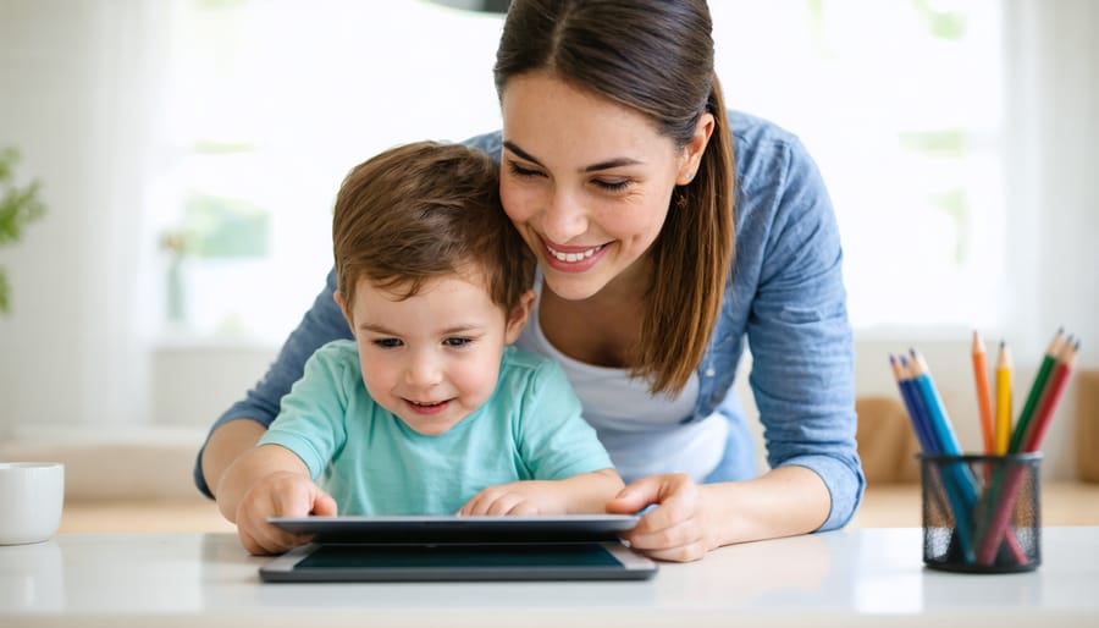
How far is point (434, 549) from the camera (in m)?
0.84
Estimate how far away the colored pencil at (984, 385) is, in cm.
84.6
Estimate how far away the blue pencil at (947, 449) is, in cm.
83.1
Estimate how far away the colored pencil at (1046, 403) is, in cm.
81.1
